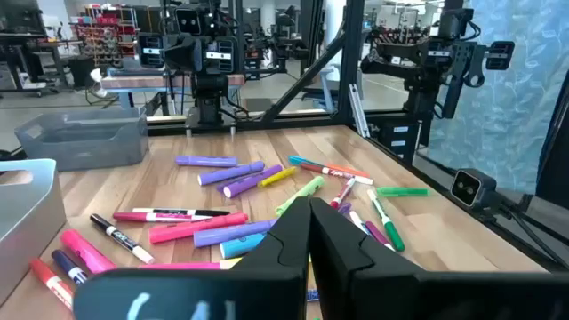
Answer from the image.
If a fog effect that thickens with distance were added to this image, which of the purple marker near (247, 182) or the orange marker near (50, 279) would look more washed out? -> The purple marker
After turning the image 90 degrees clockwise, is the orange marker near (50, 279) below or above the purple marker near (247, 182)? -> Above
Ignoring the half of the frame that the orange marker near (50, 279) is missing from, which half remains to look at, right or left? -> Left
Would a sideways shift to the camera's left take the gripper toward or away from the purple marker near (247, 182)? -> Toward
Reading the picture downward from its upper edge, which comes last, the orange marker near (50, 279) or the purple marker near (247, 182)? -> The orange marker
